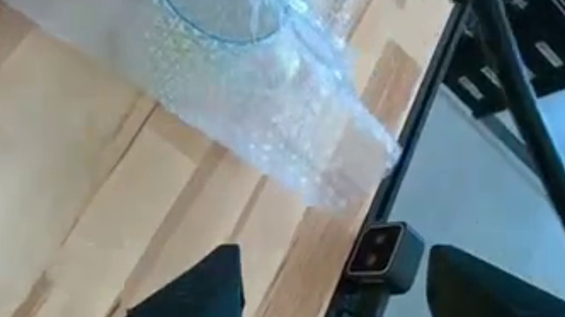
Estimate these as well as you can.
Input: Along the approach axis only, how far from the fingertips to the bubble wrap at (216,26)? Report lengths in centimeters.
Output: 33.2 centimeters
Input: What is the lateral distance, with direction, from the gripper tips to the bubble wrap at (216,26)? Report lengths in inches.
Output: left 2.7 inches
